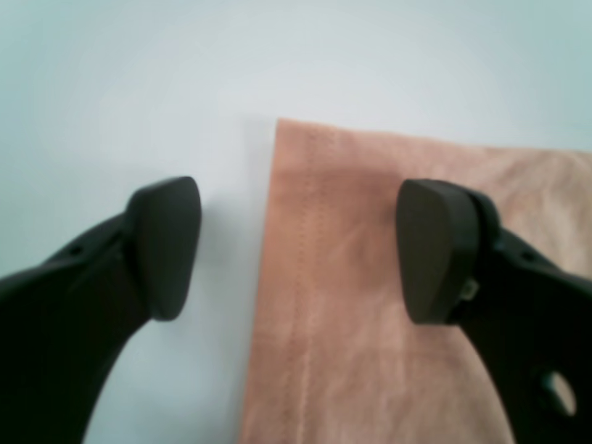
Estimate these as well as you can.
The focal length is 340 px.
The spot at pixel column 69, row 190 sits 5.2 in from the camera.
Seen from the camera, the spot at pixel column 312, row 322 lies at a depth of 4.7 in.
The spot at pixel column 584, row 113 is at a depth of 5.1 in.
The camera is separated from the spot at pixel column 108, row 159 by 5.3 in.
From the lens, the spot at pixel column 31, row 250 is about 5.1 in away.
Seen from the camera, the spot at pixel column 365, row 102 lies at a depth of 5.3 in.
